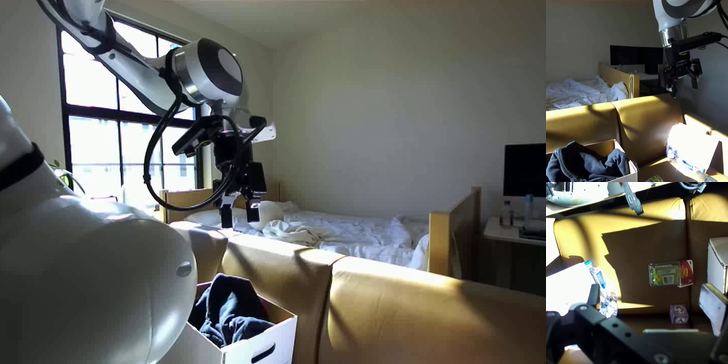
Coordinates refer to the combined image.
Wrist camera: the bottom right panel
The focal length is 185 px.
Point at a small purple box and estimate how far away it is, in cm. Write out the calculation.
Pixel: (679, 314)
Opposite edges: (678, 304), (679, 324)
Size in the image = sqrt((679 - 678)^2 + (324 - 304)^2) = 20 px
Real size ≈ 8.5 cm
Distance = focal length * real size / size in the image = 185 * 8.5 / 20 = 78.6 cm
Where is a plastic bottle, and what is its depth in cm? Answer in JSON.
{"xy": [599, 278], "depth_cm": 80.6}
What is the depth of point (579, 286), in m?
0.80
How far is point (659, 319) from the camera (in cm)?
85.8
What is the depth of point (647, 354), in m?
0.07
